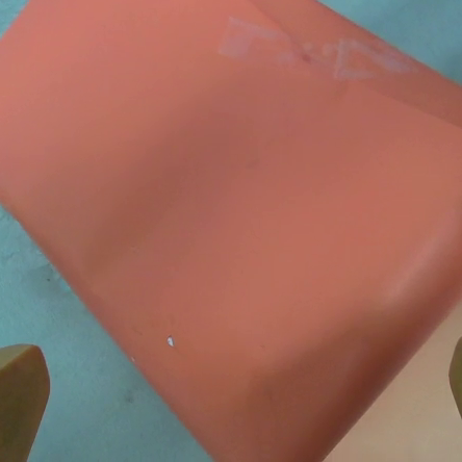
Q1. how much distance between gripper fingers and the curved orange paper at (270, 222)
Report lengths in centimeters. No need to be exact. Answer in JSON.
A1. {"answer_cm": 5}

